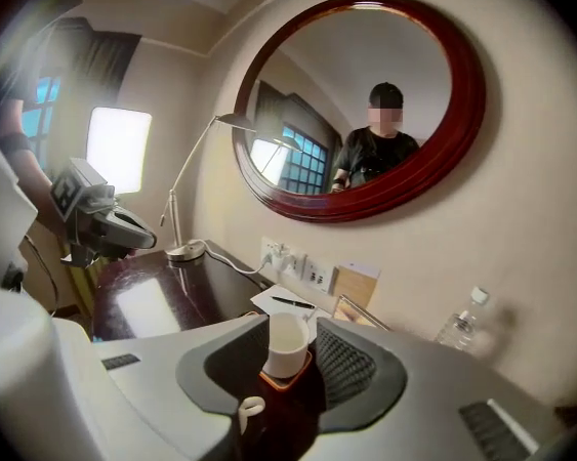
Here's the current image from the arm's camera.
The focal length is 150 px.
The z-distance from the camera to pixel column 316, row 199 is 373 millimetres.
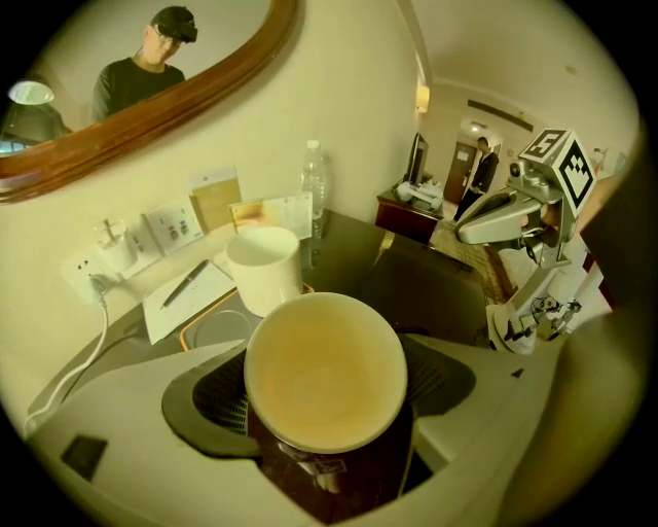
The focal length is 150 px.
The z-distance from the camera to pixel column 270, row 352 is 86 millimetres.
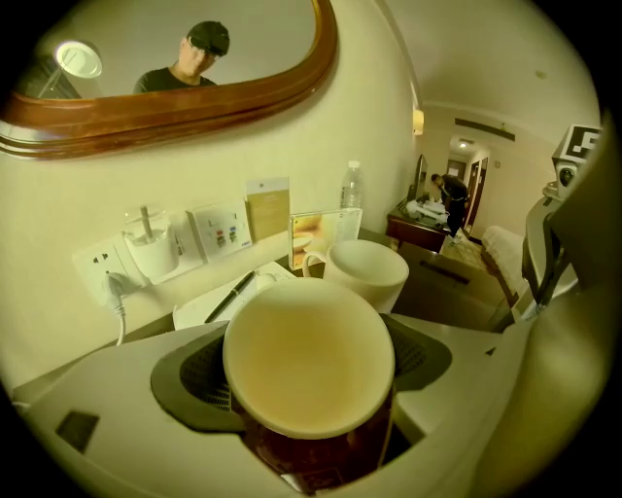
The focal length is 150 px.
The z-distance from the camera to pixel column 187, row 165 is 152 millimetres.
